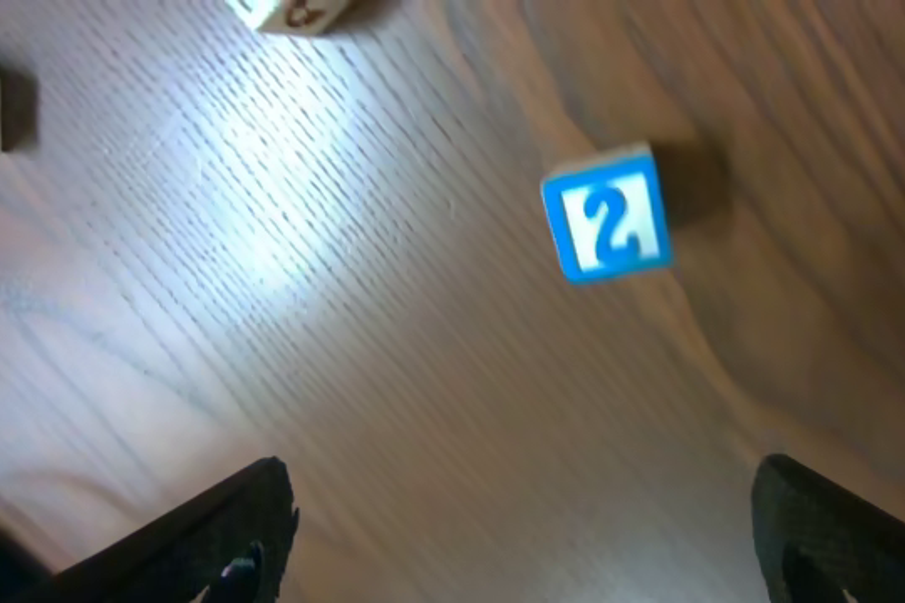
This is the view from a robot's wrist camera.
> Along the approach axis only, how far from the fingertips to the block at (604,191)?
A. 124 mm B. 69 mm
B
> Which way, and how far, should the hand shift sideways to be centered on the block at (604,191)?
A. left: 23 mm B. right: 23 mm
B
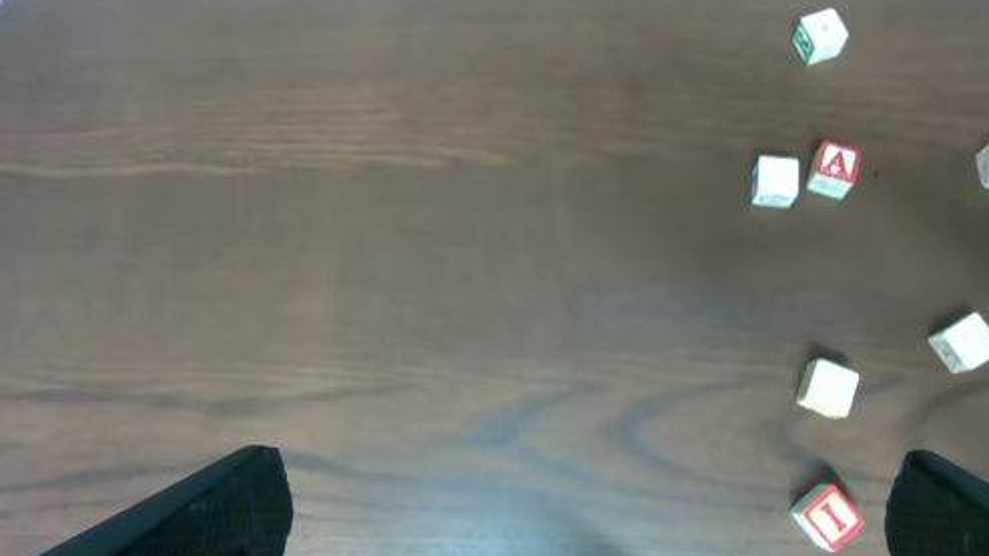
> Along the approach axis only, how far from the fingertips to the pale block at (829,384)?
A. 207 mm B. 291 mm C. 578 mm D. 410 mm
B
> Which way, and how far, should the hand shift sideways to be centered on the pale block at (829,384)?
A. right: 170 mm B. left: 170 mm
A
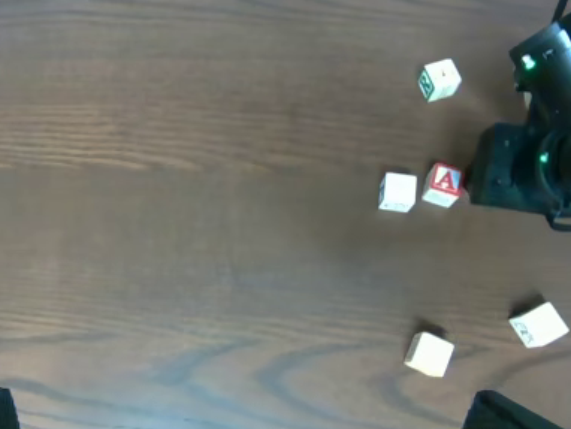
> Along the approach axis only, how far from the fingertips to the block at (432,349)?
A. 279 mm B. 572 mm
A
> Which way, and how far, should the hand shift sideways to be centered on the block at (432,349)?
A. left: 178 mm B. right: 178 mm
B
